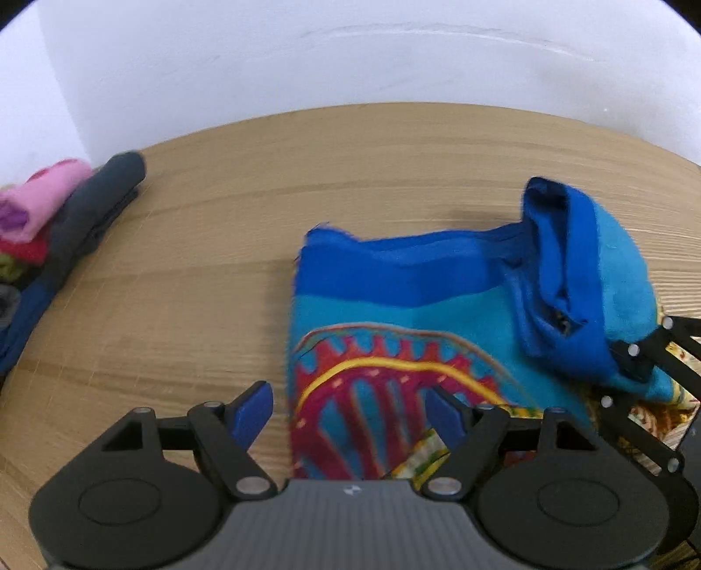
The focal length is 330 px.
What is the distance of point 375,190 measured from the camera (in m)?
0.357

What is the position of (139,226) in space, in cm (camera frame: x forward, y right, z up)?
(39.5, -30.6, 11.5)

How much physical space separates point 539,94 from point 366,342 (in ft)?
2.147

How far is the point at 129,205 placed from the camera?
1.464ft

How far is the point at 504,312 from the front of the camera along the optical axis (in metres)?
0.218

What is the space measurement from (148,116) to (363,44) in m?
0.493

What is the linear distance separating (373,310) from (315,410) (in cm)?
8.2

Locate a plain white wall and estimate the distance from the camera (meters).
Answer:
[351,57], 0.484 meters

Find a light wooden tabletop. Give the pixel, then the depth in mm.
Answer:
(184,272), 314 mm

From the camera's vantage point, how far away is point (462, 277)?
243 mm

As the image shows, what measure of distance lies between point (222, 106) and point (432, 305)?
621mm

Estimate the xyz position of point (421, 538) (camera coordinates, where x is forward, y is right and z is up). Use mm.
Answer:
(43, 12, -39)

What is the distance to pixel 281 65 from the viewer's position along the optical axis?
0.496 m

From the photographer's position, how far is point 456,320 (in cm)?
22.3

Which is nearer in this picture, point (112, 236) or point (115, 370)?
point (115, 370)

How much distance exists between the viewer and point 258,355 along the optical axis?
0.240 m

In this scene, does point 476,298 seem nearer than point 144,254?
Yes

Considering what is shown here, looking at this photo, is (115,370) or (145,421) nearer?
(145,421)

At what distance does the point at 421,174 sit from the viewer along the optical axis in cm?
37.1
